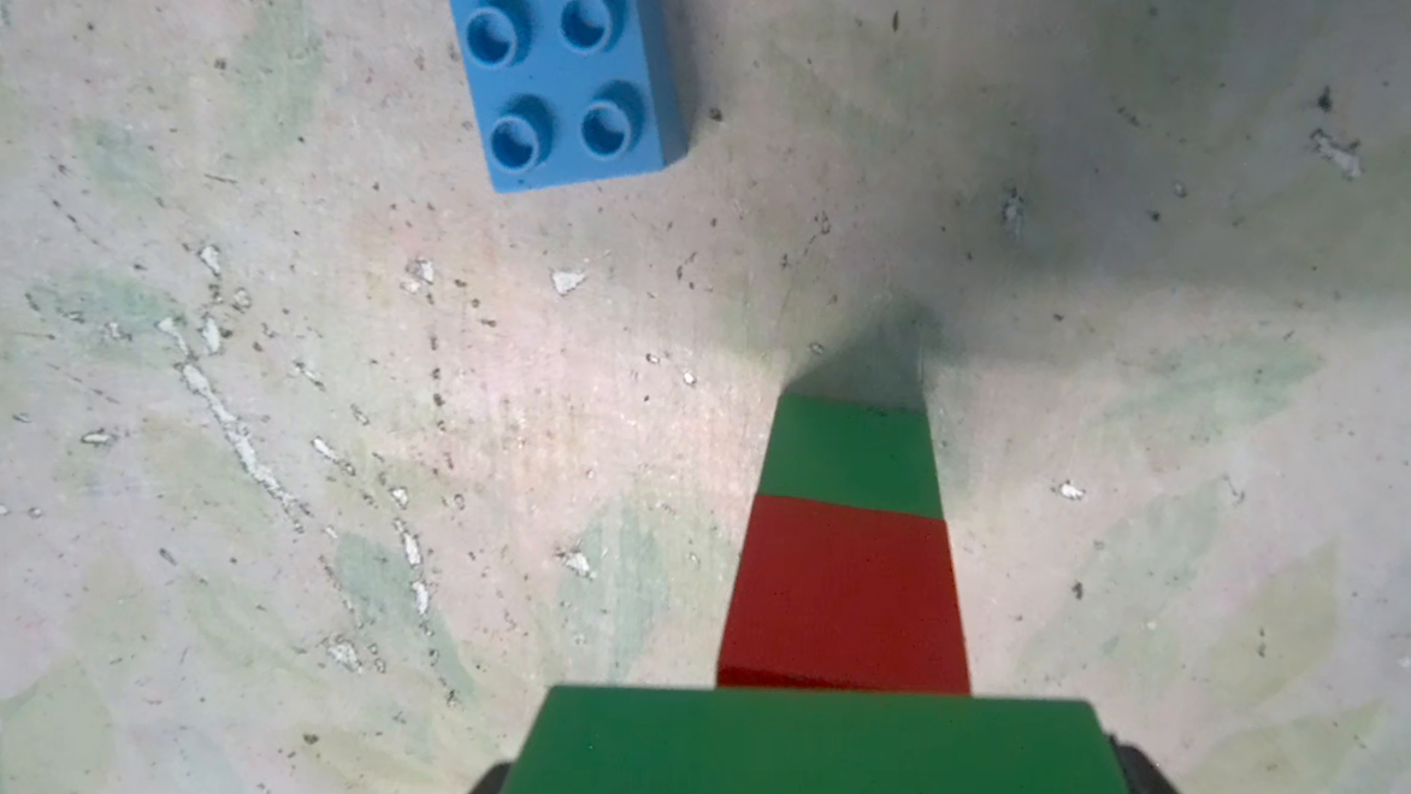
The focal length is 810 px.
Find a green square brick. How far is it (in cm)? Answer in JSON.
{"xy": [854, 451], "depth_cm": 15.3}
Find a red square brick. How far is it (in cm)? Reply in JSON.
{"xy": [843, 597], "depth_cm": 11.7}
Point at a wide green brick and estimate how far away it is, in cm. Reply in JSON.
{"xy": [816, 775], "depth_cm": 7.8}
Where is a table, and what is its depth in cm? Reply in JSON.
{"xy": [1381, 13], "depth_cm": 14.4}
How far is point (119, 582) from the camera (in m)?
0.199
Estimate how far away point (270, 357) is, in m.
0.180
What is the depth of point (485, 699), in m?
0.199
